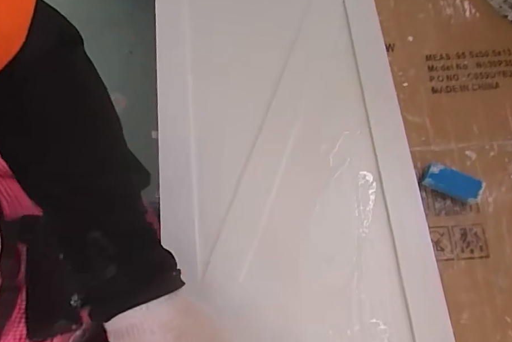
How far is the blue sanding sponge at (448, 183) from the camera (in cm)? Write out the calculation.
Edges: (422, 172), (480, 195)
Physical size ≈ 7.3 cm
Apparent size = √((480 − 422)² + (195 − 172)²) = 62 px
Focal length ≈ 370 px
Distance = focal length × physical size / apparent size = 370 × 7.3 / 62 = 43.6 cm
